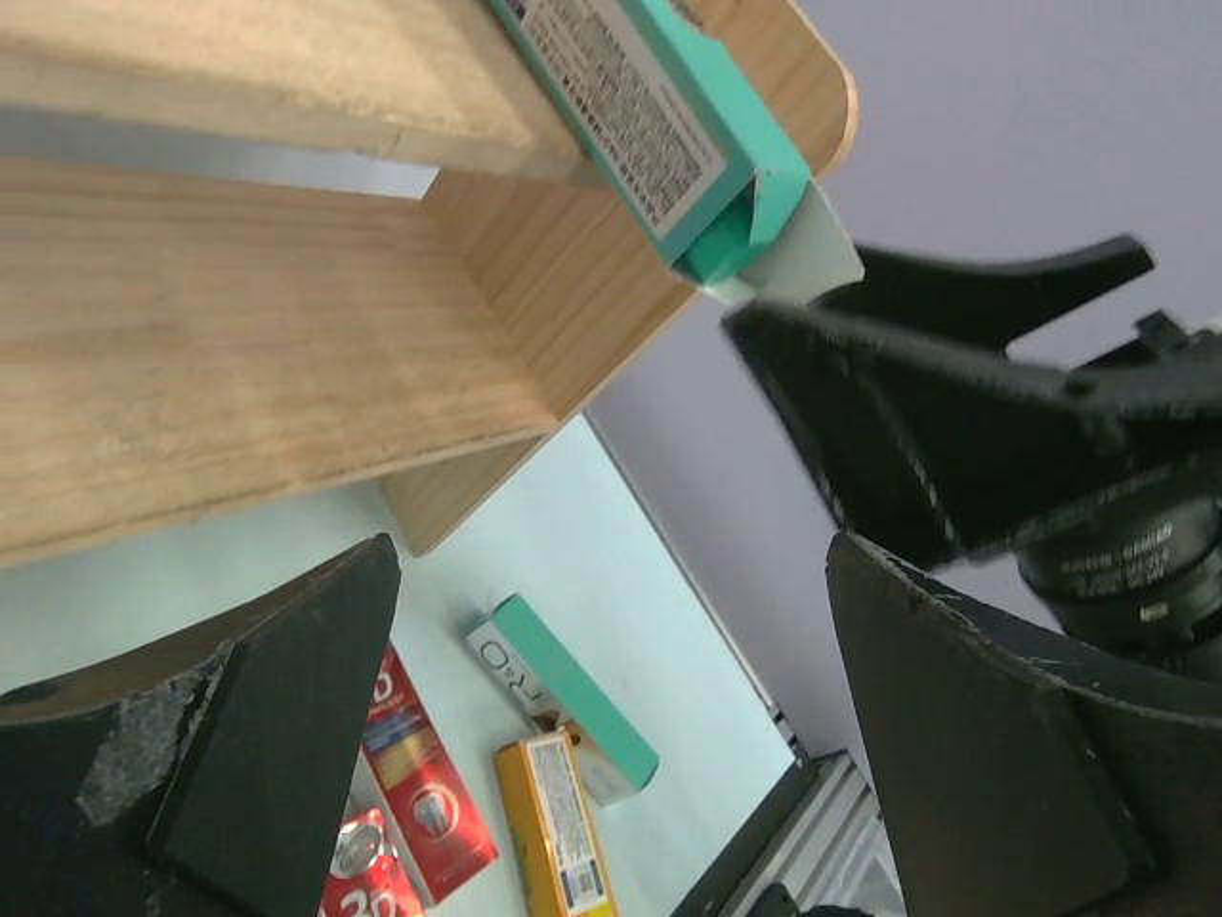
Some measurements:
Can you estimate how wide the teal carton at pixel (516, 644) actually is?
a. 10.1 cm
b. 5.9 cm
b. 5.9 cm
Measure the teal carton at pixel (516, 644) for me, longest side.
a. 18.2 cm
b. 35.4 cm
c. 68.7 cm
a. 18.2 cm
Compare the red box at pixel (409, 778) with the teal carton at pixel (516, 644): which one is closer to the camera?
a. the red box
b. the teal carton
a. the red box
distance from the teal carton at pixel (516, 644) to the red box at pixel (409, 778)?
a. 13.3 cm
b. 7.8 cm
a. 13.3 cm
